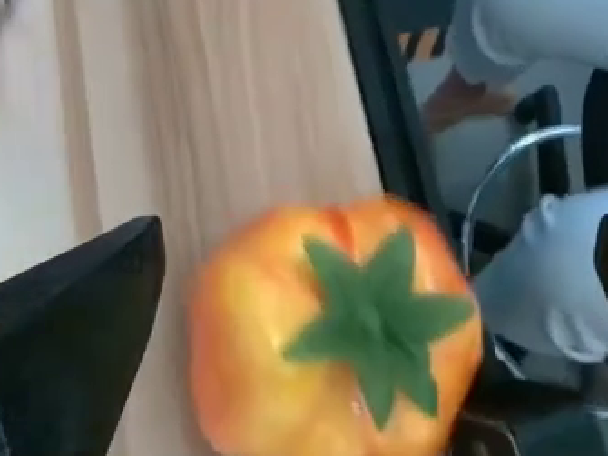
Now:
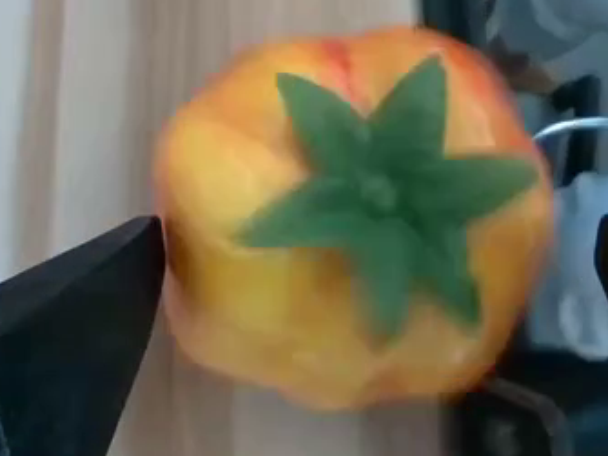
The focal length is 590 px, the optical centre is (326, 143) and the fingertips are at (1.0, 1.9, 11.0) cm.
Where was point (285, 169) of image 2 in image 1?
[303, 301]
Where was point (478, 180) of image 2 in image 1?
[435, 312]
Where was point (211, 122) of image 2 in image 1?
[246, 263]
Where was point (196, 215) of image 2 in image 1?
[237, 335]
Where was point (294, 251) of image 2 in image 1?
[310, 363]
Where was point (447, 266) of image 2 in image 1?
[417, 373]
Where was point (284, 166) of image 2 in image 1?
[302, 299]
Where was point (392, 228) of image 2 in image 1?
[380, 346]
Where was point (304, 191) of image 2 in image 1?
[317, 318]
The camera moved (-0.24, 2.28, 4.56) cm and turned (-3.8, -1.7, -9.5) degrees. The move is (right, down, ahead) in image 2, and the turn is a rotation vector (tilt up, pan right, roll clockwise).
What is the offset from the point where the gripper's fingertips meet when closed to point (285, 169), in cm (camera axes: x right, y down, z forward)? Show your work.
Match in image 1: (303, 301)
Lens distortion: small
With the camera's turn undone = (303, 301) rotated by (3.8, 1.7, 9.5) degrees = (299, 255)
Disparity in y = 255 - 169 = 86 px
Pixels from centre = 255 - 143 = 112 px
Depth = (focal length * move down - pixels from centre * move ahead) / disparity = (590 * 2.28 - 112 * 4.56) / 86 = (1345.2 - 510.72) / 86 = 834.48 / 86 = 9.7 cm
Right of the camera = (x - centre x) * depth / focal length = (285 - 326) * 9.7 / 590 = -0.7 cm
Down from the camera = (y - centre y) * depth / focal length = (169 - 143) * 9.7 / 590 = 0.4 cm
From the fingertips = (right, down, depth) - fingertips = (-0.7, 0.4, 9.7) - (1.0, 1.9, 11.0) = (-1.7, -1.5, -1.3) cm
Between the fingers? no
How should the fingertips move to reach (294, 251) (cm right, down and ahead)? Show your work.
Match in image 1: (310, 363)
Lens distortion: small
With the camera's turn undone = (310, 363) rotated by (3.8, 1.7, 9.5) degrees = (296, 315)
Disparity in y = 315 - 251 = 64 px
Pixels from centre = 315 - 143 = 172 px
Depth = (focal length * move down - pixels from centre * move ahead) / disparity = (590 * 2.28 - 172 * 4.56) / 64 = (1345.2 - 784.32) / 64 = 560.88 / 64 = 8.8 cm
Right of the camera = (x - centre x) * depth / focal length = (294 - 326) * 8.8 / 590 = -0.5 cm
Down from the camera = (y - centre y) * depth / focal length = (251 - 143) * 8.8 / 590 = 1.6 cm
From the fingertips = (right, down, depth) - fingertips = (-0.5, 1.6, 8.8) - (1.0, 1.9, 11.0) = (-1.5, -0.3, -2.2) cm
Between the fingers? yes
